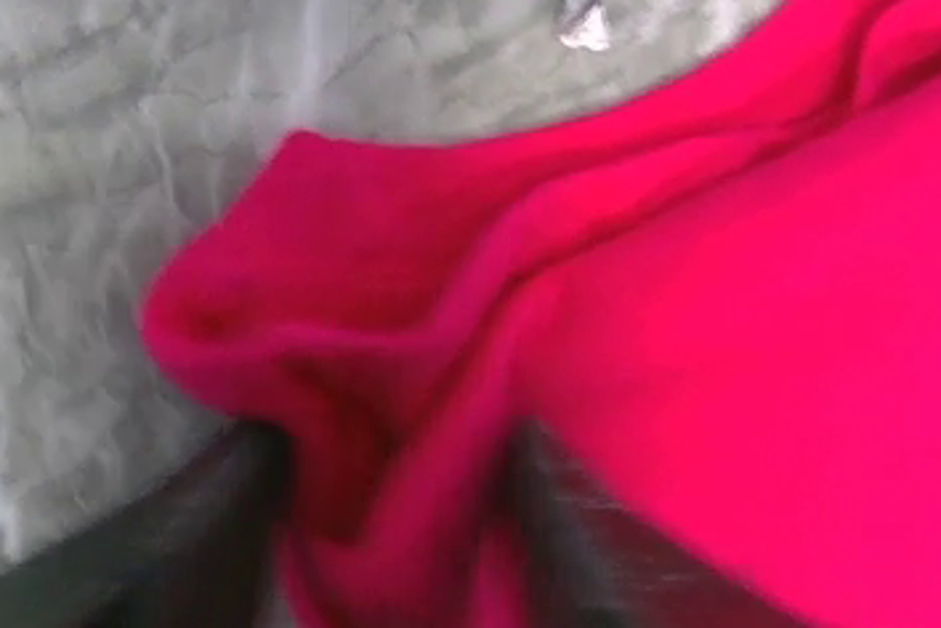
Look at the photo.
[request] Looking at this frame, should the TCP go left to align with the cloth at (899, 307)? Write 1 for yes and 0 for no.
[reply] 0
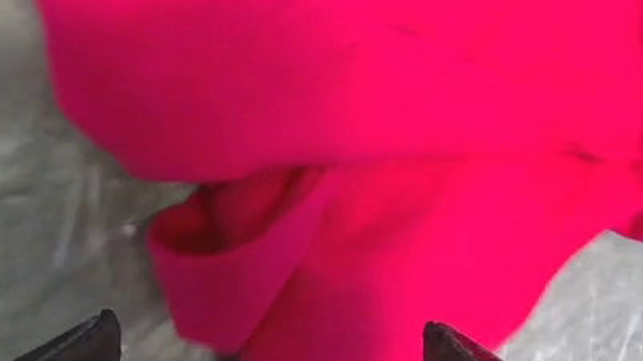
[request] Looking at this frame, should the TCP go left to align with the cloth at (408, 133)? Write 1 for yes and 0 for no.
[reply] 0
